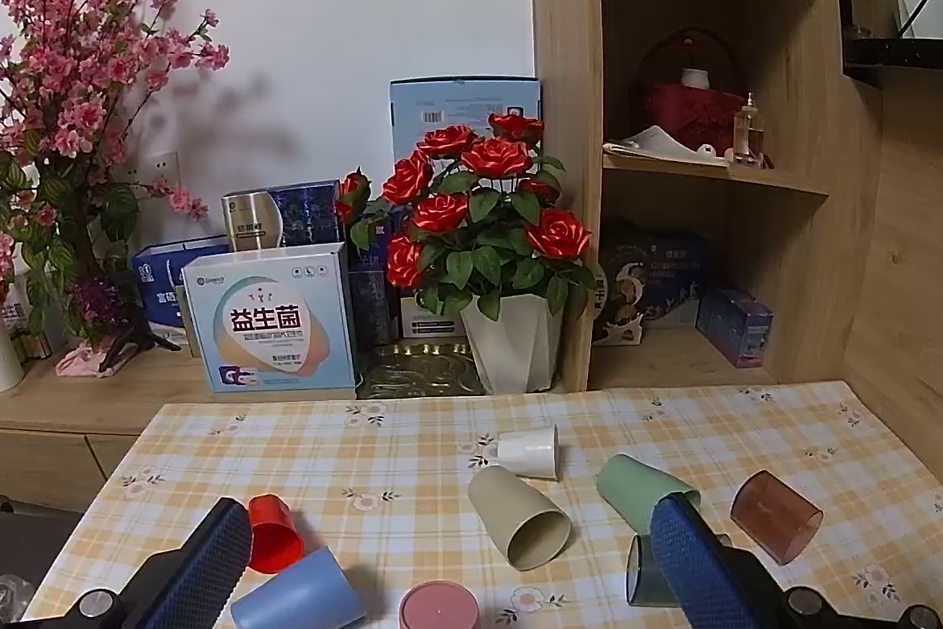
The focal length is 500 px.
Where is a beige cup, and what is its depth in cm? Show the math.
Position in the image: (530, 546)
Opposite edges: (492, 539), (539, 492)
Apparent span = √((539 − 492)² + (539 − 492)²) = 66 px
Physical span ≈ 6.3 cm
Depth = focal length × physical span ÷ apparent span = 500 × 6.3 ÷ 66 = 47.7 cm
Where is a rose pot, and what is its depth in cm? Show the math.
Position in the image: (516, 349)
Opposite edges: (472, 348), (558, 341)
Apparent span = √((558 − 472)² + (348 − 341)²) = 86 px
Physical span ≈ 13.0 cm
Depth = focal length × physical span ÷ apparent span = 500 × 13.0 ÷ 86 = 75.6 cm
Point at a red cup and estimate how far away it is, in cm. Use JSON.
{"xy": [275, 543], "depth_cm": 46.5}
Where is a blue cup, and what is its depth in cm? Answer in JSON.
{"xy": [306, 601], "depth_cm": 35.5}
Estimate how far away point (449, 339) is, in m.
0.979
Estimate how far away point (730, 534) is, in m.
0.458
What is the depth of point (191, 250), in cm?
90.7
